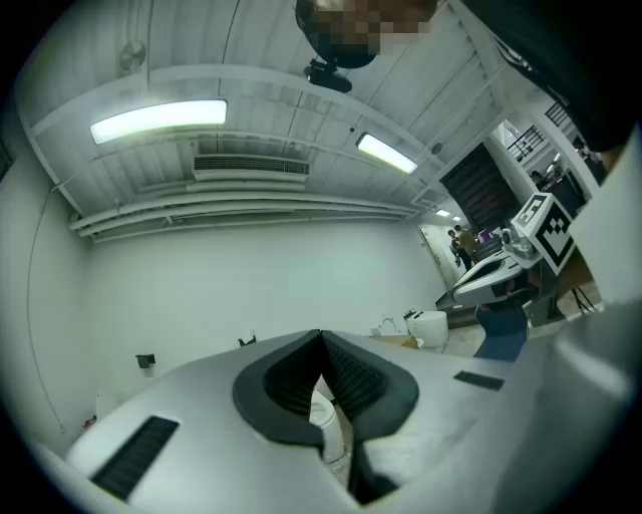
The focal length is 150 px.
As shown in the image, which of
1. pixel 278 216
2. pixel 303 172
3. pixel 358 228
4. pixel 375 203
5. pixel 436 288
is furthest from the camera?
pixel 436 288

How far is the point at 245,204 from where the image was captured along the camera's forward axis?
1.704m

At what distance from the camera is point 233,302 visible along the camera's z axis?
59.79 inches

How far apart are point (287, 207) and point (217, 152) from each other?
1.097 m

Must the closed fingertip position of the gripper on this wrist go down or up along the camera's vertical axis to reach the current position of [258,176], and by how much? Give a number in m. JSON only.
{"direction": "up", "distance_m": 1.005}

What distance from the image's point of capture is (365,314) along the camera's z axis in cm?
210.4

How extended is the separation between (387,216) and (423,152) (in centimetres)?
156.2

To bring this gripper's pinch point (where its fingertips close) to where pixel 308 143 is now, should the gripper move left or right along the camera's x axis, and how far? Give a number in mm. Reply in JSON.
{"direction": "left", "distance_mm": 140}

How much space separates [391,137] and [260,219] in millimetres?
2213

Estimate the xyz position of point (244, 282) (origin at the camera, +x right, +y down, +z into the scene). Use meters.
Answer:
(-0.903, 0.300, 1.661)

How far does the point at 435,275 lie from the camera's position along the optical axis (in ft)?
11.142

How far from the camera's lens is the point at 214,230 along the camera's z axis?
1.760 metres

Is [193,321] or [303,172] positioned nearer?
[193,321]

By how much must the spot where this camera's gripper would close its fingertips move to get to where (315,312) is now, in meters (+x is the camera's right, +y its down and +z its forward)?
(-0.077, 0.647, 1.731)

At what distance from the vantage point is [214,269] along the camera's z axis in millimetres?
1574

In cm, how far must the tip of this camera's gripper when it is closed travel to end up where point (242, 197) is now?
187.1

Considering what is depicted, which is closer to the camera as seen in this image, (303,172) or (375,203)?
(303,172)

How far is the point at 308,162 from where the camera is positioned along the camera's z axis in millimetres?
1682

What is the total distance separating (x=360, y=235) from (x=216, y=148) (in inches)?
101.30

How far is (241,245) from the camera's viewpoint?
72.19 inches

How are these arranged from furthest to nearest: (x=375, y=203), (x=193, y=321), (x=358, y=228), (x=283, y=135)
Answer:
(x=358, y=228) > (x=375, y=203) > (x=283, y=135) > (x=193, y=321)

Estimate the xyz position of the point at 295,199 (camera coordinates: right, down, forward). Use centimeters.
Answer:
(-33.2, -75.6, 188.5)

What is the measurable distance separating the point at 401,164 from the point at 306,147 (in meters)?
1.345

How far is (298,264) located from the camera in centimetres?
204.0

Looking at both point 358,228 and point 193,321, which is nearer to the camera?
point 193,321

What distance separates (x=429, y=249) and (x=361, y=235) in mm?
2554

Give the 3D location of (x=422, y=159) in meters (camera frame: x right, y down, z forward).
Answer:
(1.822, -1.759, 2.128)
